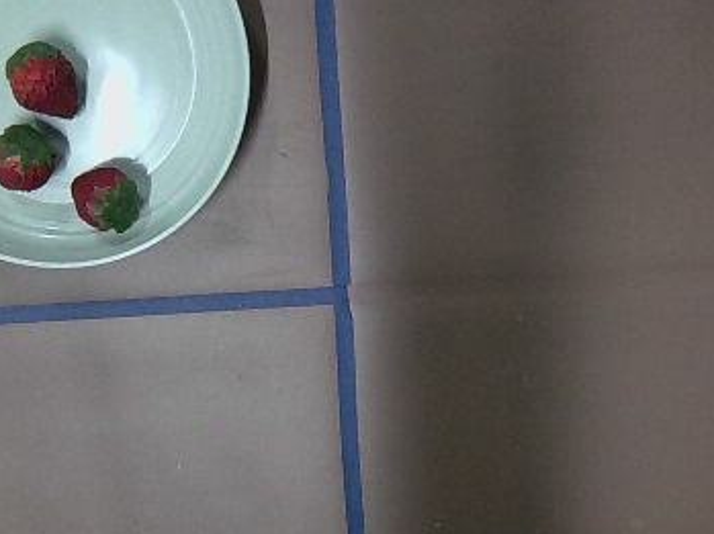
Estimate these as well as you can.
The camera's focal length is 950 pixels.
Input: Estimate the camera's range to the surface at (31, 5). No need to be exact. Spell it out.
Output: Four hundred eighty-one millimetres
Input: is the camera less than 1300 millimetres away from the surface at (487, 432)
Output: Yes
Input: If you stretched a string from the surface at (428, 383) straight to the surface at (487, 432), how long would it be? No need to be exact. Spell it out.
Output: Forty-five millimetres
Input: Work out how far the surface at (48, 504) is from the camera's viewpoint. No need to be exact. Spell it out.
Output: Five hundred forty-six millimetres
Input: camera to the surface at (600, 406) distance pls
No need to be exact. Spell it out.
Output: Five hundred thirty-three millimetres
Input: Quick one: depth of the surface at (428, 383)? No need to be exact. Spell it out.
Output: Five hundred thirty-one millimetres
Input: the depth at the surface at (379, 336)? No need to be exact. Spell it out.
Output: Five hundred twenty-five millimetres
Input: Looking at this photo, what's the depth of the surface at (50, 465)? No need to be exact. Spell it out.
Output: Five hundred forty-one millimetres
